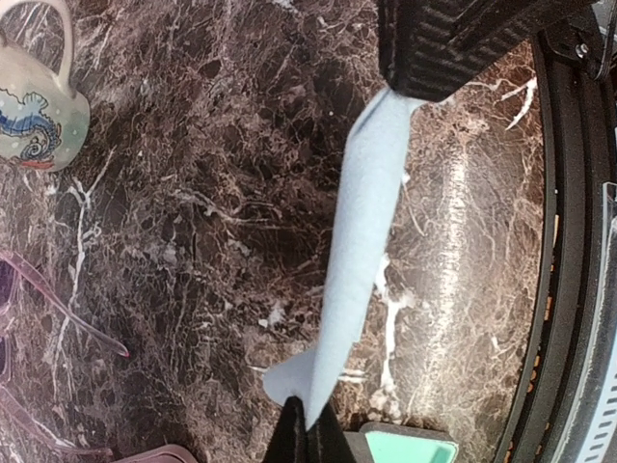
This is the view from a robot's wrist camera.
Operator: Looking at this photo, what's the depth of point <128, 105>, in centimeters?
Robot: 22.1 centimeters.
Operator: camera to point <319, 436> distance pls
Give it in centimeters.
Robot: 6.8 centimeters.
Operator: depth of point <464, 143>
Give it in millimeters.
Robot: 189 millimeters.
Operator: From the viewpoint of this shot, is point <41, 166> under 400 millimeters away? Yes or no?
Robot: Yes.
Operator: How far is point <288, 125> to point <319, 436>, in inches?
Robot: 7.1 inches.
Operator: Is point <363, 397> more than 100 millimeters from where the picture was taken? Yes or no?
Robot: Yes.
